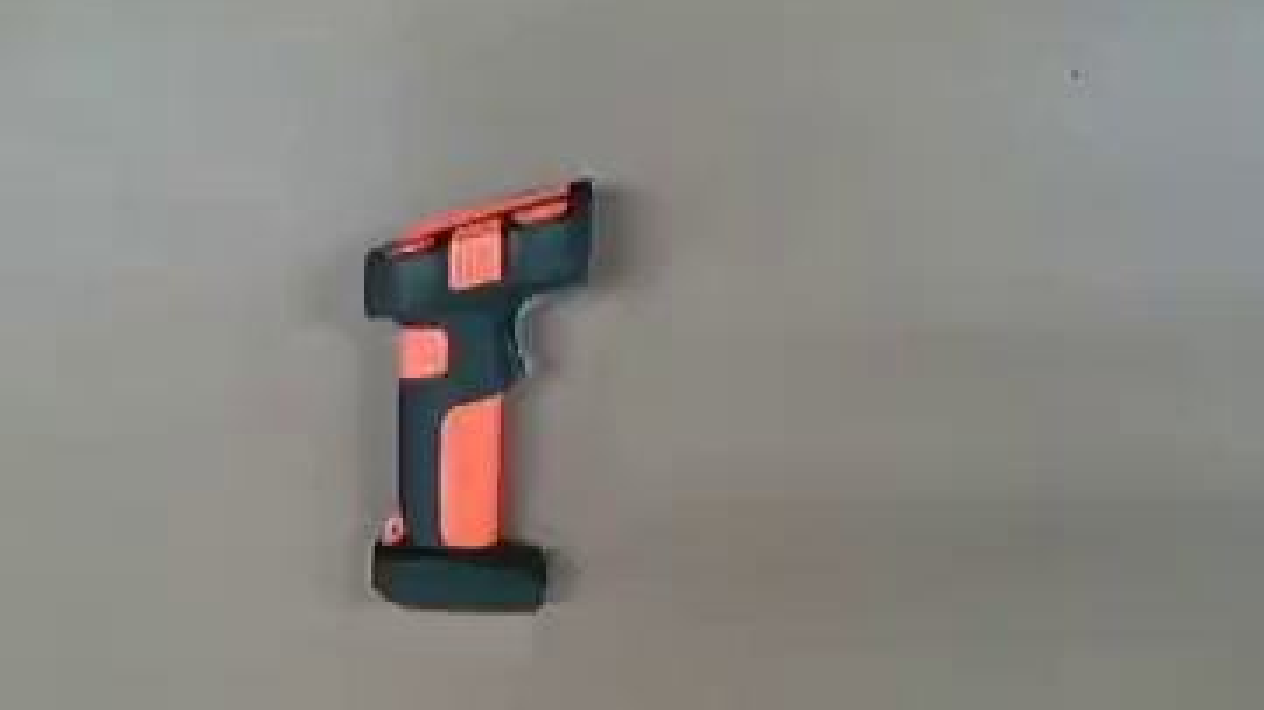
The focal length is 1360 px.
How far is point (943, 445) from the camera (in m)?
0.62
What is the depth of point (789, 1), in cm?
60.2
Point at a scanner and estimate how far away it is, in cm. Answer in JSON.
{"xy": [467, 389], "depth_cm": 58.0}
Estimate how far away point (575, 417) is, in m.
0.63
